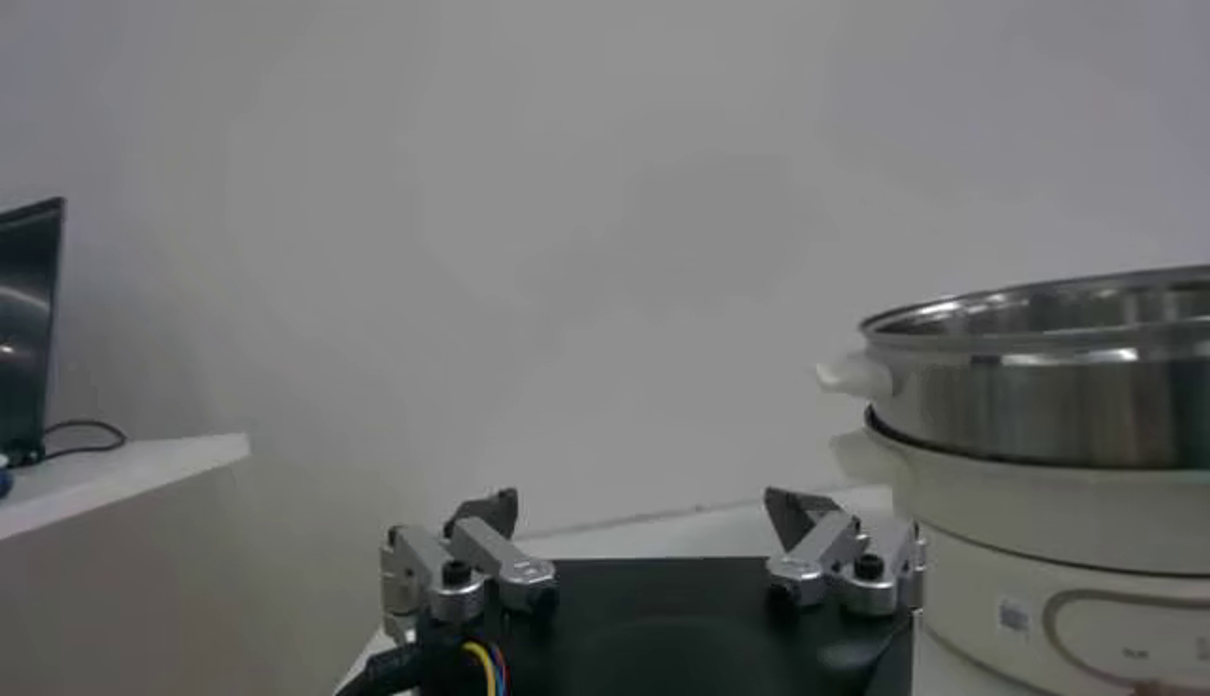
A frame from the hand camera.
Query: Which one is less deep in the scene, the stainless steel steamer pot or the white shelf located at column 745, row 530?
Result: The stainless steel steamer pot
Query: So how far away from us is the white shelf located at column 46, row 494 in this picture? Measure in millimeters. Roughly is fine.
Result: Roughly 376 mm
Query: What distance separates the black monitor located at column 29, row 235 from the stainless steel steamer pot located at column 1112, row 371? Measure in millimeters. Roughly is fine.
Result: Roughly 874 mm
